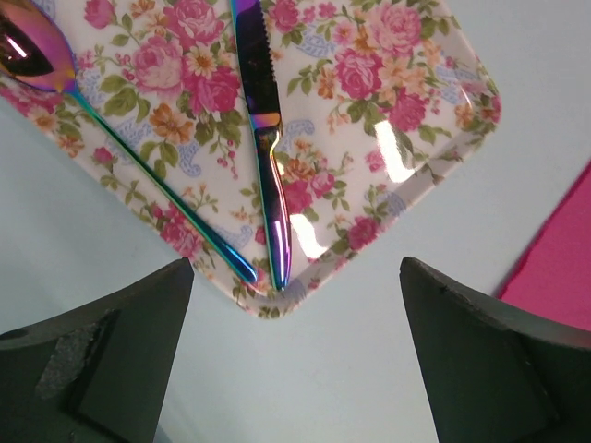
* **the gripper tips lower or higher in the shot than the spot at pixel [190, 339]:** higher
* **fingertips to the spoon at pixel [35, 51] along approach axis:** 9.4 centimetres
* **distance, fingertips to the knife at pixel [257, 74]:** 12.0 centimetres
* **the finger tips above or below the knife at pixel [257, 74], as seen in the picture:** below
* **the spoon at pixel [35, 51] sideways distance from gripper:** 12.5 centimetres to the left
